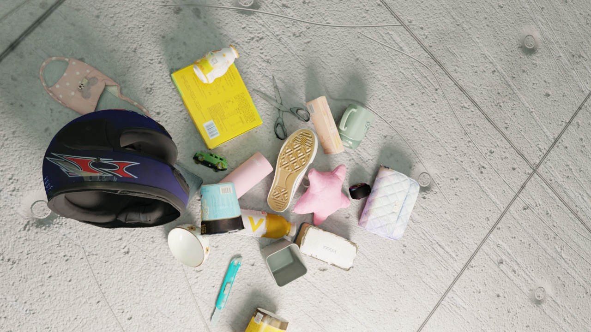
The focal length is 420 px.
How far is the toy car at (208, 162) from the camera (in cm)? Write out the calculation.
Opposite edges: (194, 154), (227, 168)
Actual size ≈ 9.3 cm
Size in pixels = √((227 - 194)² + (168 - 154)²) = 36 px
Depth = focal length × actual size / size in pixels = 420 × 9.3 / 36 = 108.5 cm
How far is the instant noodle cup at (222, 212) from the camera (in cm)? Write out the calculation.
Opposite edges: (222, 182), (222, 234)
Actual size ≈ 12.4 cm
Size in pixels = 234 - 182 = 52 px
Depth = focal length × actual size / size in pixels = 420 × 12.4 / 52 = 100.2 cm
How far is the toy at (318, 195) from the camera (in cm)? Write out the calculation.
Opposite edges: (315, 169), (315, 225)
Actual size ≈ 15.4 cm
Size in pixels = 225 - 169 = 56 px
Depth = focal length × actual size / size in pixels = 420 × 15.4 / 56 = 115.5 cm
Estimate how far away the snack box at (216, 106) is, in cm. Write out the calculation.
Opposite edges: (191, 64), (230, 140)
Actual size ≈ 21.7 cm
Size in pixels = √((230 - 191)² + (140 - 64)²) = 85 px
Depth = focal length × actual size / size in pixels = 420 × 21.7 / 85 = 107.2 cm
